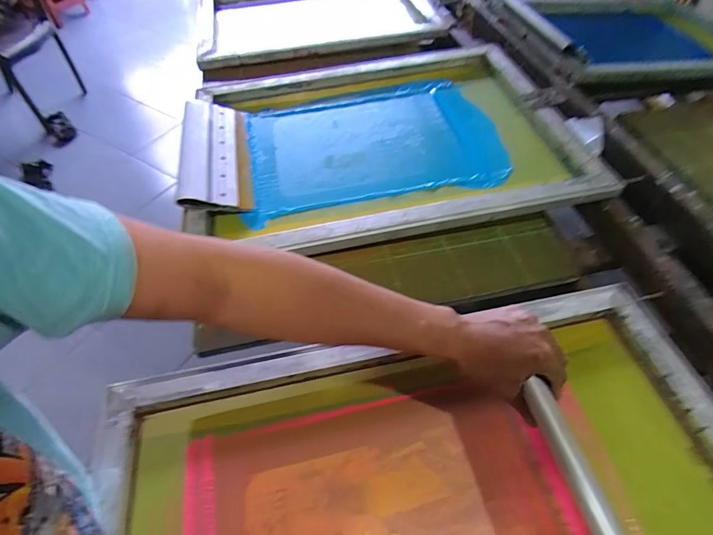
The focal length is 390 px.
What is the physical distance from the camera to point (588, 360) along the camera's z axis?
1.731 ft

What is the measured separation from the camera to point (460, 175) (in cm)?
70.9

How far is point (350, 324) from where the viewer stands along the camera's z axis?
1.192ft

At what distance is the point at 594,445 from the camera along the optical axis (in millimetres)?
493

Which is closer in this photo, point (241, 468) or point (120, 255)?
point (120, 255)

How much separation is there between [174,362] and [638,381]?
610 mm

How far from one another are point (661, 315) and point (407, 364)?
392 mm

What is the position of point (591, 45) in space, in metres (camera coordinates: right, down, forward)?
(0.741, -0.703, 1.205)

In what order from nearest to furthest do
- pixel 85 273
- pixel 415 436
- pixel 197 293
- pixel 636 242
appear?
pixel 85 273, pixel 197 293, pixel 415 436, pixel 636 242

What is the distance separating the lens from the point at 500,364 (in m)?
0.39

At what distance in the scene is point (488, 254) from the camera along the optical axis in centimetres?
64.1

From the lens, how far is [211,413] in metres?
0.49

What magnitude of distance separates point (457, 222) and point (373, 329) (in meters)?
0.32

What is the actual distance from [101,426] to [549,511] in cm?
50.8

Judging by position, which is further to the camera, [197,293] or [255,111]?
[255,111]

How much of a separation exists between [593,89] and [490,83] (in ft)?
0.84

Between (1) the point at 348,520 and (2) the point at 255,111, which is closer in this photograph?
(1) the point at 348,520

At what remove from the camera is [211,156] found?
0.72 meters

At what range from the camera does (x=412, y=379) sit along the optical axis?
50.9 centimetres

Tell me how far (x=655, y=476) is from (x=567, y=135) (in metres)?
0.56

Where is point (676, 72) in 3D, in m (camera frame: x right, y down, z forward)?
(0.794, -0.485, 0.948)

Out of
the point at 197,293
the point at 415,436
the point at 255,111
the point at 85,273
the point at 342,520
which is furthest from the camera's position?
the point at 255,111

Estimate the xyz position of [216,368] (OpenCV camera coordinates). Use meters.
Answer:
(-0.177, 0.127, 0.494)
